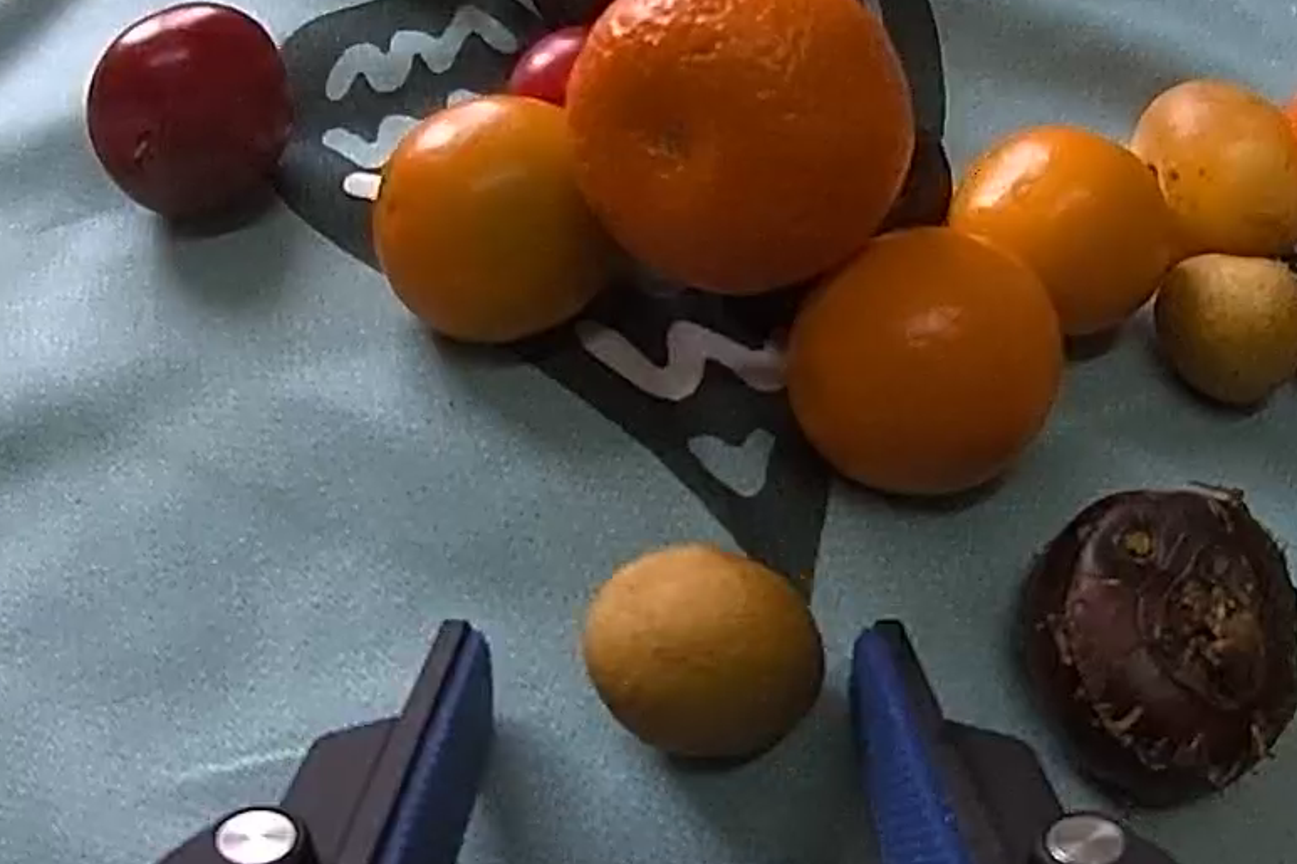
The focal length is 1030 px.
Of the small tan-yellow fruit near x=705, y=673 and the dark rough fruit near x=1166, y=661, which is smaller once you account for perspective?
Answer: small tan-yellow fruit
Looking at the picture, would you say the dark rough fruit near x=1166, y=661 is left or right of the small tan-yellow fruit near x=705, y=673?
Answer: right
